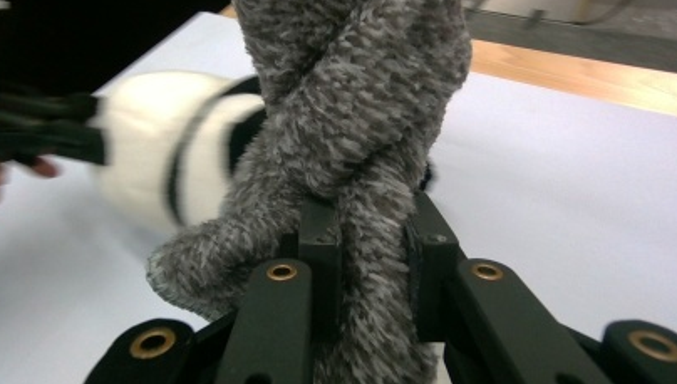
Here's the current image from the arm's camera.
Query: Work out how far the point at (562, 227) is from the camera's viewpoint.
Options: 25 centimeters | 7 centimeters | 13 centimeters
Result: 25 centimeters
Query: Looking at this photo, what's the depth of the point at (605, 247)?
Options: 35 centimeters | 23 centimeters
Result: 23 centimeters
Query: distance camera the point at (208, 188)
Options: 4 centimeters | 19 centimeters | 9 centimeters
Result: 19 centimeters
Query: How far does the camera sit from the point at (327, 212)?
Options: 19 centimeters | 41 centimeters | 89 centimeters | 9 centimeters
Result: 9 centimeters
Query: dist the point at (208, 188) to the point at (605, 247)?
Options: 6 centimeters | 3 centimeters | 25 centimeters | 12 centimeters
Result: 25 centimeters
